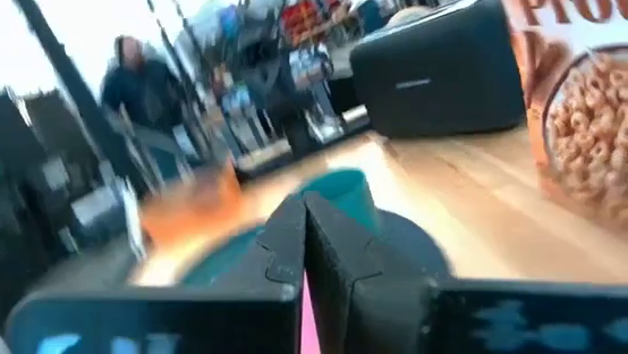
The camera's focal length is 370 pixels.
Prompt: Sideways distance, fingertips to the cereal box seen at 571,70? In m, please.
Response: right by 0.220

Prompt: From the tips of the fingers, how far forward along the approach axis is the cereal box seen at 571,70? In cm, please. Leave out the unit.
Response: 18.1

